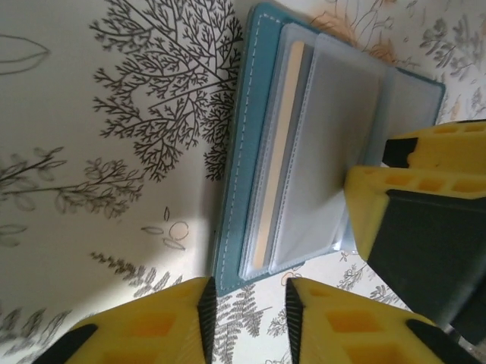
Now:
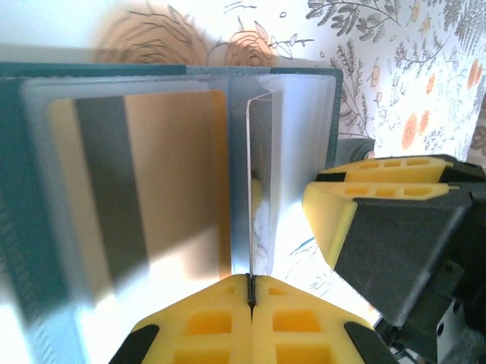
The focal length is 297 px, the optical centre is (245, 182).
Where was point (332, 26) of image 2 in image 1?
[434, 58]
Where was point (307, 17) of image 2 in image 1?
[420, 46]
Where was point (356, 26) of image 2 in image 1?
[450, 63]
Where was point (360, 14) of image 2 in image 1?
[454, 54]
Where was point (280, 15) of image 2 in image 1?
[404, 40]
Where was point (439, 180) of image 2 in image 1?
out of view
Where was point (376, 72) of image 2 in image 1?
[456, 107]
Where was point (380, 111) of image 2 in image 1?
hidden
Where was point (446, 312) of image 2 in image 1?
out of view
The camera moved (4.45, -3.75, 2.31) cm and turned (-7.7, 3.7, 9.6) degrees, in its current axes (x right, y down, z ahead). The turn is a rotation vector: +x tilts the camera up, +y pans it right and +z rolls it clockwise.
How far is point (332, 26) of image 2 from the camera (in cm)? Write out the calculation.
In image 1: (434, 58)
Lens distortion: small
Corrected for the turn = (434, 58) rotated by (7.7, -3.7, -9.6) degrees = (394, -16)
Parallax in x = 394 - 332 = 62 px
Pixels from centre = 394 - 245 = 149 px
Depth = (focal length × move right - pixels from centre × move ahead) / parallax = (297 × 4.45 - 149 × 2.31) / 62 = (1321.65 - 344.19) / 62 = 977.46 / 62 = 15.8 cm
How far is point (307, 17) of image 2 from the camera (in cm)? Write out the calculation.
In image 1: (420, 46)
Lens distortion: small
Corrected for the turn = (420, 46) rotated by (7.7, -3.7, -9.6) degrees = (379, -28)
Parallax in x = 379 - 307 = 72 px
Pixels from centre = 379 - 245 = 134 px
Depth = (focal length × move right - pixels from centre × move ahead) / parallax = (297 × 4.45 - 134 × 2.31) / 72 = (1321.65 - 309.54) / 72 = 1012.11 / 72 = 14.1 cm
